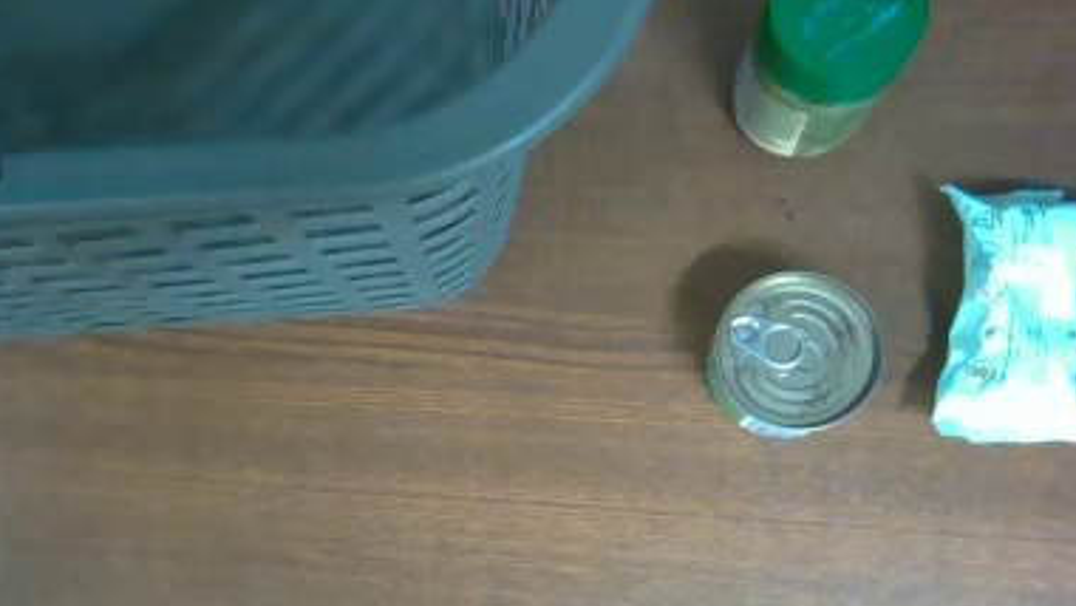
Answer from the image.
* **the tin can seen at (797, 355) depth value:** 0.430 m
* **the tin can seen at (797, 355) est. width:** 0.077 m
* **the green-lidded jar seen at (833, 41) to the white-green packet seen at (1034, 318) dist:** 0.158 m
